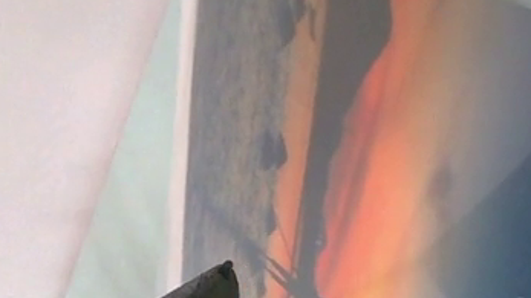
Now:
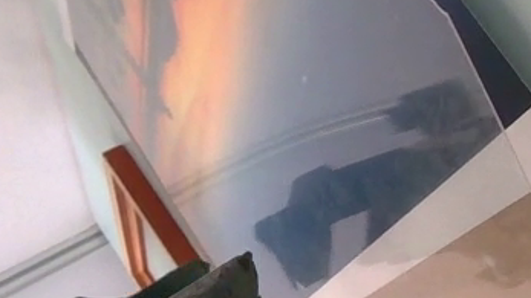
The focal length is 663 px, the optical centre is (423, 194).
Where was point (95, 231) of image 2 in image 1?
out of view
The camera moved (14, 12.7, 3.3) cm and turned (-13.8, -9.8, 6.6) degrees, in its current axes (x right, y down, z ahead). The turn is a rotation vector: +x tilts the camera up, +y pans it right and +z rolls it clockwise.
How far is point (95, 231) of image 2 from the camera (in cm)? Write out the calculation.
Same point in image 1: out of view, so can't triangulate
Depth by eye ≈ 106.8 cm
